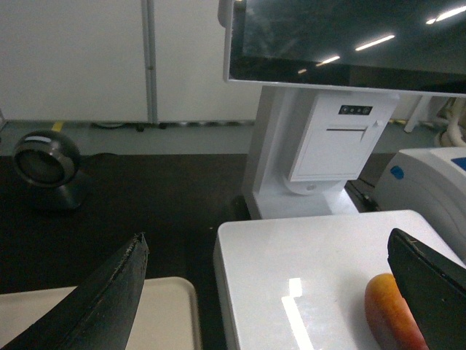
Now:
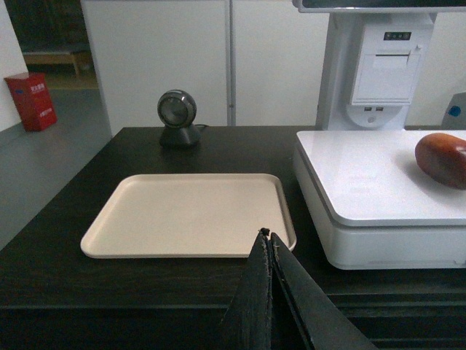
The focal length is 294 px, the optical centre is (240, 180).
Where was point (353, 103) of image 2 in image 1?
[292, 180]
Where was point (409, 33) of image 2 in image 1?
[370, 107]
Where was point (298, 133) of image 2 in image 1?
[220, 229]
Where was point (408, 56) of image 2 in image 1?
[364, 131]
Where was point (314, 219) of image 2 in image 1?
out of view
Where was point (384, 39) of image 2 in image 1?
[340, 112]
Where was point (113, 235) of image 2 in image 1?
out of view
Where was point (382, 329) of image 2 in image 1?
out of view
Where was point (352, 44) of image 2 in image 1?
[297, 111]
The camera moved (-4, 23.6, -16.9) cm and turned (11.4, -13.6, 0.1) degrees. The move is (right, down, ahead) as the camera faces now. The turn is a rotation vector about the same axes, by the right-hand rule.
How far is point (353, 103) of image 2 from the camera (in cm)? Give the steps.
In image 1: (292, 180)
Lens distortion: small
Corrected for the turn = (292, 180) rotated by (-11.4, 13.6, -0.1) degrees = (371, 242)
Parallax in y = 242 - 103 = 139 px
Pixels from centre = 242 - 180 = 62 px
Depth = (focal length × move down - pixels from centre × move ahead) / parallax = (294 × 23.6 - 62 × (-16.9)) / 139 = (6938.4 - (-1047.8)) / 139 = 7986.2 / 139 = 57.5 cm
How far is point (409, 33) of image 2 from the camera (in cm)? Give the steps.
In image 1: (370, 107)
Lens distortion: small
Corrected for the turn = (370, 107) rotated by (-11.4, 13.6, -0.1) degrees = (459, 161)
Parallax in y = 161 - 33 = 128 px
Pixels from centre = 161 - 180 = -19 px
Depth = (focal length × move down - pixels from centre × move ahead) / parallax = (294 × 23.6 - (-19) × (-16.9)) / 128 = (6938.4 - 321.1) / 128 = 6617.3 / 128 = 51.7 cm
